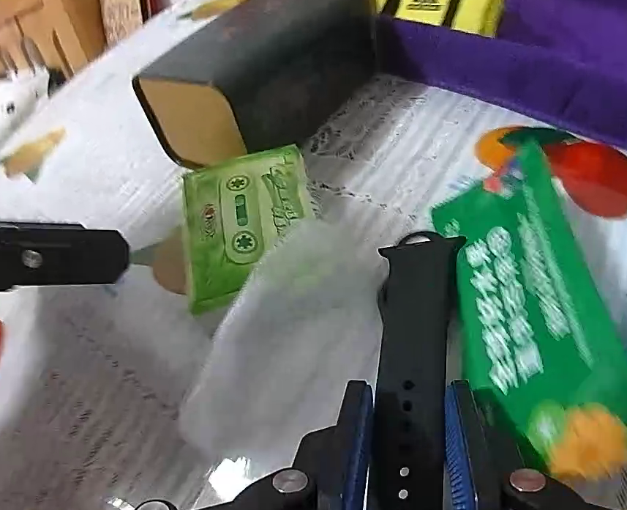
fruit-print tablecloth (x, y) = (x=55, y=410)
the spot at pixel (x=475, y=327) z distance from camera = 0.132 metres
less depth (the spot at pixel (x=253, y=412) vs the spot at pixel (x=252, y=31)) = the spot at pixel (x=253, y=412)
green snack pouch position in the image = (x=535, y=315)
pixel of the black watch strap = (x=410, y=337)
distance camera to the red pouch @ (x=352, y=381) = not visible
